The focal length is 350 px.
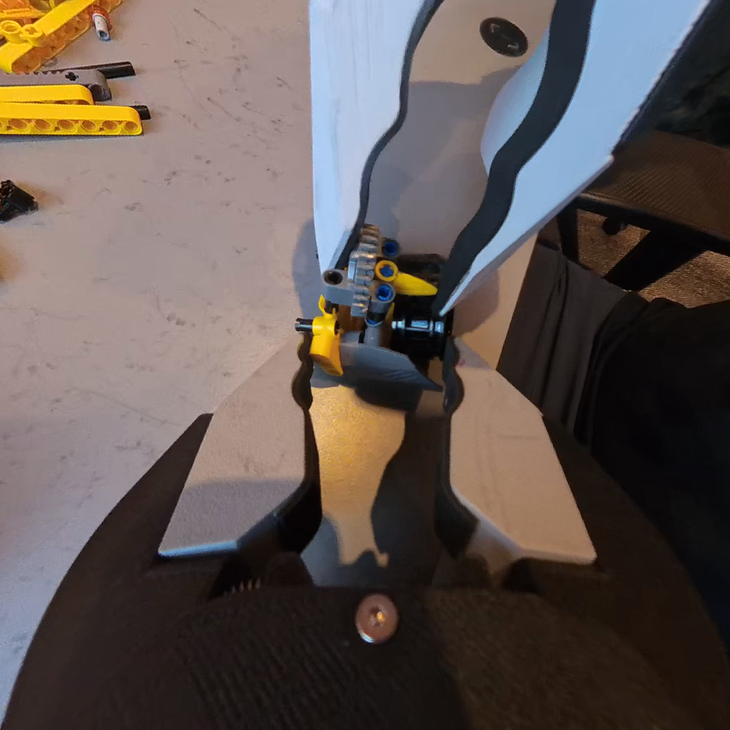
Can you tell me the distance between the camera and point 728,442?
16.2 cm

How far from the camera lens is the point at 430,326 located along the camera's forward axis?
0.13 meters

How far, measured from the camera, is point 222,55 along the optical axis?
19.2 centimetres

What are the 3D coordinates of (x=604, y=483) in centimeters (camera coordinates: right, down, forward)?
(5.0, 2.5, 7.1)

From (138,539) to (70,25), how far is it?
0.24 metres

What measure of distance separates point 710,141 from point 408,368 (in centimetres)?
83.0

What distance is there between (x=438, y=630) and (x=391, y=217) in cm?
17.5

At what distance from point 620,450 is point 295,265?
0.21m

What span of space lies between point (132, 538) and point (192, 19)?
0.26m

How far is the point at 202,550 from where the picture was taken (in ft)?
0.21

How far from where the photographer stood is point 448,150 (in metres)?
0.20

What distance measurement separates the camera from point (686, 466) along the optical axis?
0.571 ft

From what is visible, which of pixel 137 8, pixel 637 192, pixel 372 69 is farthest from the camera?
pixel 637 192

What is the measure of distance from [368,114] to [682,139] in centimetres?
36.4

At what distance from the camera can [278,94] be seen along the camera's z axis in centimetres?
19.2

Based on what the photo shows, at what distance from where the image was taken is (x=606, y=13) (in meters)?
0.07

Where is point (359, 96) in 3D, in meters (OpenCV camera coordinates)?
(-0.001, -0.061, 0.082)

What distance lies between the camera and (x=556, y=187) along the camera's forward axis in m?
0.09

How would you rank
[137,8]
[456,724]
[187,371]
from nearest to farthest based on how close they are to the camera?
[456,724]
[187,371]
[137,8]

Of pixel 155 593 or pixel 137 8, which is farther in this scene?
pixel 137 8

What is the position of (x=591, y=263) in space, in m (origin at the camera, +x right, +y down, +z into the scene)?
(0.718, -0.318, 1.088)

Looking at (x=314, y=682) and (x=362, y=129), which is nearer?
(x=314, y=682)

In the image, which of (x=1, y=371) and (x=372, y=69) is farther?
(x=1, y=371)
